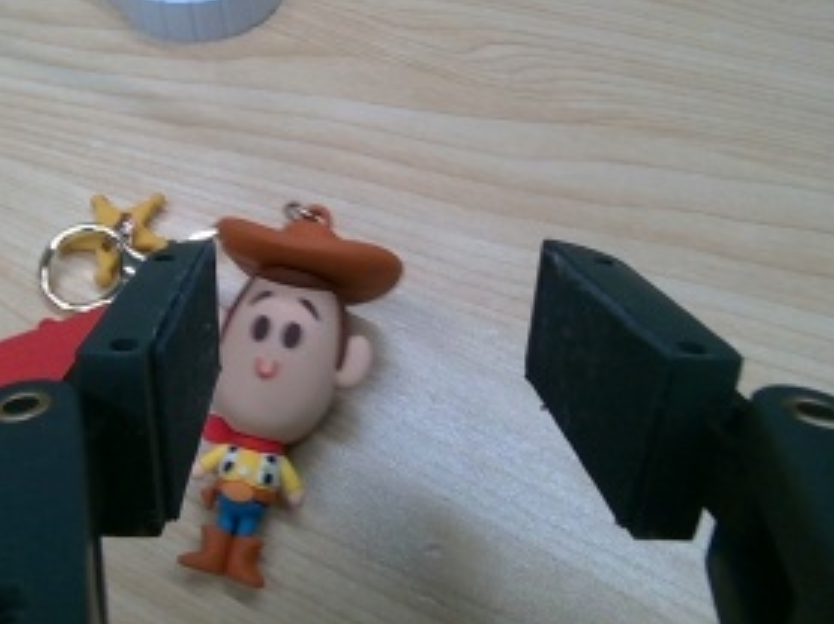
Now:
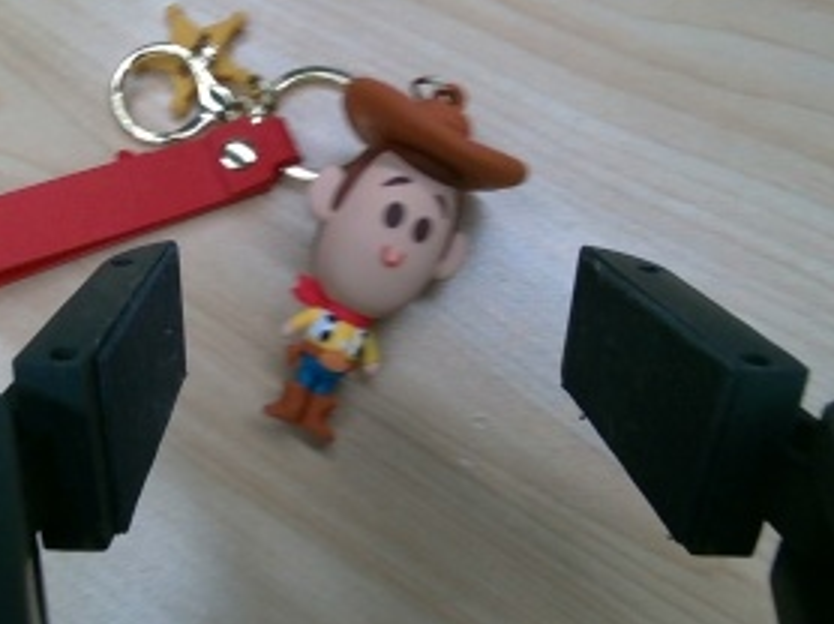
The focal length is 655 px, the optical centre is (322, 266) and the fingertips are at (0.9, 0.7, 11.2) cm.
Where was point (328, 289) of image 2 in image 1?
[232, 422]
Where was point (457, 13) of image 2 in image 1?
[355, 174]
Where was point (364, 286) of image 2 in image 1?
[263, 409]
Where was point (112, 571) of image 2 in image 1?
out of view
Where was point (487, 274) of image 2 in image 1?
[416, 394]
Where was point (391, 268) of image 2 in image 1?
[271, 380]
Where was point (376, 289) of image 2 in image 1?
[275, 409]
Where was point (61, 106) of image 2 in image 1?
out of view
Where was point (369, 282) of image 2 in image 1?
[265, 403]
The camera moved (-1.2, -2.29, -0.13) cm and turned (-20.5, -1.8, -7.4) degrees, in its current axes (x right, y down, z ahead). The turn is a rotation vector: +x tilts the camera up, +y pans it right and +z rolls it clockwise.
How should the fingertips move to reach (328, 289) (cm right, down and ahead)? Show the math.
Match in image 1: (232, 422)
Lens distortion: small
Without the rotation = (232, 422) rotated by (20.5, 1.8, 7.4) degrees = (251, 174)
Parallax in y = 174 - 289 = -115 px
Pixels from centre = 174 - 266 = -92 px
Depth = (focal length * move down - pixels from centre * move ahead) / parallax = (655 * (-2.29) - (-92) * (-0.13)) / (-115) = (-1499.95 - 11.96) / (-115) = -1511.91 / (-115) = 13.1 cm
Right of the camera = (x - centre x) * depth / focal length = (328 - 322) * 13.1 / 655 = 0.1 cm
Down from the camera = (y - centre y) * depth / focal length = (289 - 266) * 13.1 / 655 = 0.5 cm
Offset = (right, down, depth) - fingertips = (0.1, 0.5, 13.1) - (0.9, 0.7, 11.2) = (-0.8, -0.2, 1.9) cm
Between the fingers? no
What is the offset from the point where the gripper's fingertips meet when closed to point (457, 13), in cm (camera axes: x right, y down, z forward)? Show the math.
Match in image 1: (355, 174)
Lens distortion: small
Without the rotation = (355, 174) rotated by (20.5, 1.8, 7.4) degrees = (411, -82)
Parallax in y = -82 - 13 = -95 px
Pixels from centre = -82 - 266 = -348 px
Depth = (focal length * move down - pixels from centre * move ahead) / parallax = (655 * (-2.29) - (-348) * (-0.13)) / (-95) = (-1499.95 - 45.24) / (-95) = -1545.19 / (-95) = 16.3 cm
Right of the camera = (x - centre x) * depth / focal length = (457 - 322) * 16.3 / 655 = 3.4 cm
Down from the camera = (y - centre y) * depth / focal length = (13 - 266) * 16.3 / 655 = -6.3 cm
Offset = (right, down, depth) - fingertips = (3.4, -6.3, 16.3) - (0.9, 0.7, 11.2) = (2.5, -7.0, 5.1) cm
Between the fingers? no
